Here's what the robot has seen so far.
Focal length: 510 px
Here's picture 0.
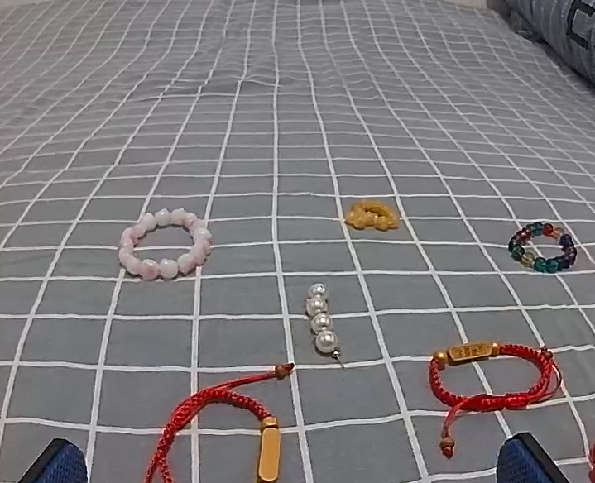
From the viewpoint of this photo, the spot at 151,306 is 0.283 metres away.
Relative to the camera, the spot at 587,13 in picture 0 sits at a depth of 0.792 metres.
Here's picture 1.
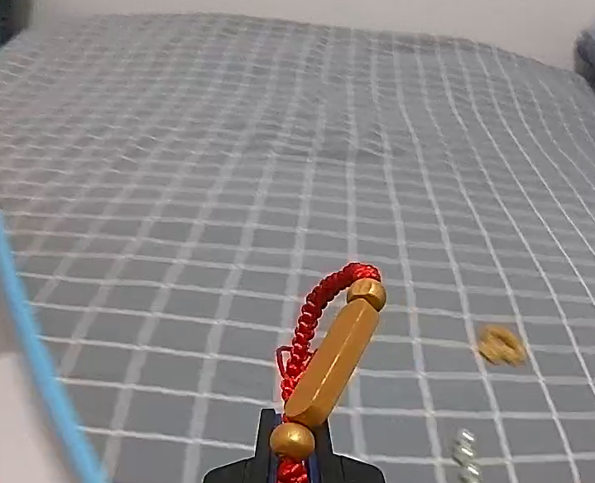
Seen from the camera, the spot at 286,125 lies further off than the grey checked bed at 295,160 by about 0.099 metres.
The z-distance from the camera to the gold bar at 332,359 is 0.098 metres.
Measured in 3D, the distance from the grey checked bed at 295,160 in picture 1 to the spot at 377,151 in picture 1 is 0.126 metres.
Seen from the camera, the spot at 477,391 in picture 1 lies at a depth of 0.335 metres.
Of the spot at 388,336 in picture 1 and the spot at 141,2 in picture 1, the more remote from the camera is the spot at 141,2 in picture 1.
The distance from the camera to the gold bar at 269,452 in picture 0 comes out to 0.205 metres.
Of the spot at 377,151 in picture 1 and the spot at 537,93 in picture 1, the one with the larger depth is the spot at 537,93 in picture 1.
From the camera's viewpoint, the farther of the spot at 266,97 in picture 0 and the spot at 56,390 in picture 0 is the spot at 266,97 in picture 0.
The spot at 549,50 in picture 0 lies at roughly 0.994 metres from the camera.
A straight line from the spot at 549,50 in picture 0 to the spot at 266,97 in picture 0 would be 0.744 metres long.
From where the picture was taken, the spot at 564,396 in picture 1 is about 0.336 metres away.
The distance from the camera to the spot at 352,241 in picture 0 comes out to 0.348 metres.
